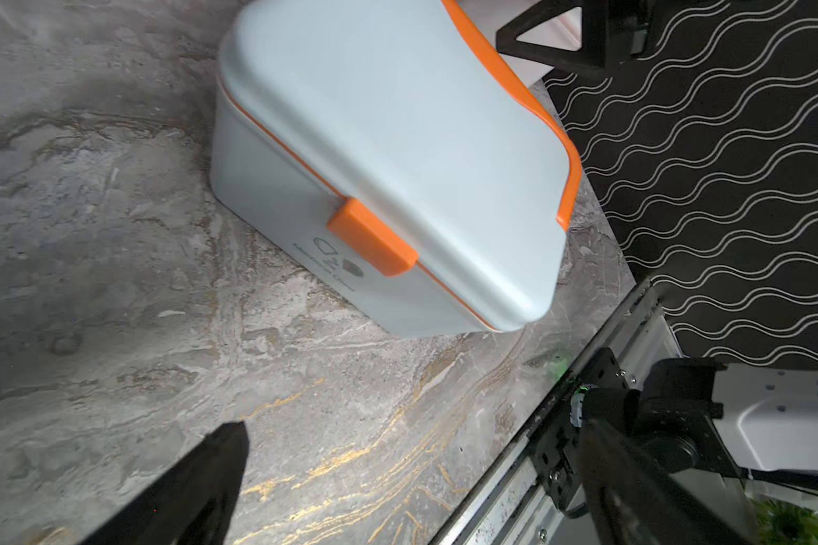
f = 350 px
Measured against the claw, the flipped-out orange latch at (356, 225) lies left.
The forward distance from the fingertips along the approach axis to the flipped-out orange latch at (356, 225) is 9.8 cm.
